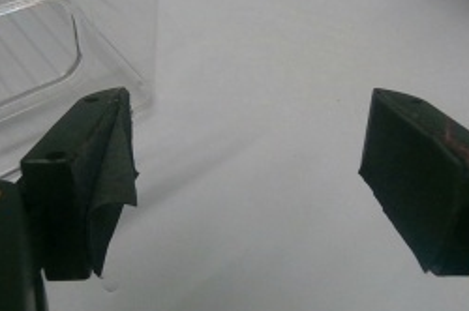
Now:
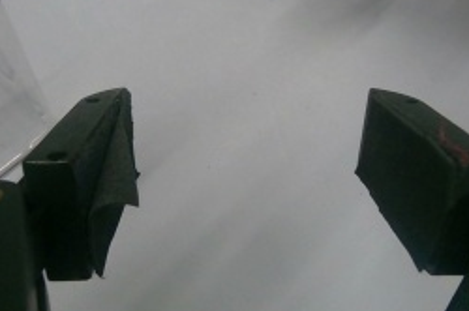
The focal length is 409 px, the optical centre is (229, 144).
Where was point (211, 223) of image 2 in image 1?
[296, 207]
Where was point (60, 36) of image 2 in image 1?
[162, 29]
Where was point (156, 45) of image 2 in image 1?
[248, 49]
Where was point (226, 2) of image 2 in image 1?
[311, 26]
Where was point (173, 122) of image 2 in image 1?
[261, 113]
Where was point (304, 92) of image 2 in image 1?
hidden
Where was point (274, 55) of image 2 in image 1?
[356, 73]
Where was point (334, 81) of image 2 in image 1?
hidden
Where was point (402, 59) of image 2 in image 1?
out of view
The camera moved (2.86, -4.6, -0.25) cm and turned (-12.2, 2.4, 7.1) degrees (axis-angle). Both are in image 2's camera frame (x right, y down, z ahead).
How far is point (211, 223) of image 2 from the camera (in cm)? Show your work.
Match in image 1: (296, 207)
Lens distortion: small
With the camera's turn undone = (296, 207) rotated by (12.2, -2.4, -7.1) degrees = (280, 112)
Shift in y = 112 − 223 = -111 px
Pixels from centre = 112 − 144 = -32 px
Depth = (focal length × move down − pixels from centre × move ahead) ÷ shift = (409 × (-4.6) − (-32) × (-0.25)) ÷ (-111) = (-1881.4 − 8) ÷ (-111) = -1889.4 ÷ (-111) = 17.0 cm
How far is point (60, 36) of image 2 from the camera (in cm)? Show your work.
Match in image 1: (162, 29)
Lens distortion: small
With the camera's turn undone = (162, 29) rotated by (12.2, -2.4, -7.1) degrees = (117, -62)
Shift in y = -62 − 36 = -98 px
Pixels from centre = -62 − 144 = -206 px
Depth = (focal length × move down − pixels from centre × move ahead) ÷ shift = (409 × (-4.6) − (-206) × (-0.25)) ÷ (-98) = (-1881.4 − 51.5) ÷ (-98) = -1932.9 ÷ (-98) = 19.7 cm
